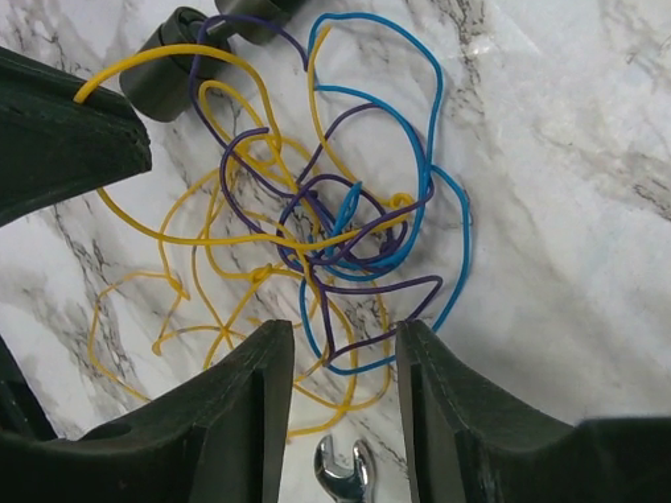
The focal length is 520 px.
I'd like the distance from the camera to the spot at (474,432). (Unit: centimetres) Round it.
7 centimetres or so.
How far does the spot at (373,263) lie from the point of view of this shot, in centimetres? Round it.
18 centimetres.
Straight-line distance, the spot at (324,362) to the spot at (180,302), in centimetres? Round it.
That's roughly 8 centimetres.
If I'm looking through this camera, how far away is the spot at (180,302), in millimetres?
Roughly 243 millimetres from the viewpoint.
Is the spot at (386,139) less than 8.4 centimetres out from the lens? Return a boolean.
false
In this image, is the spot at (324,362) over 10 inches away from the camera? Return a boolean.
false
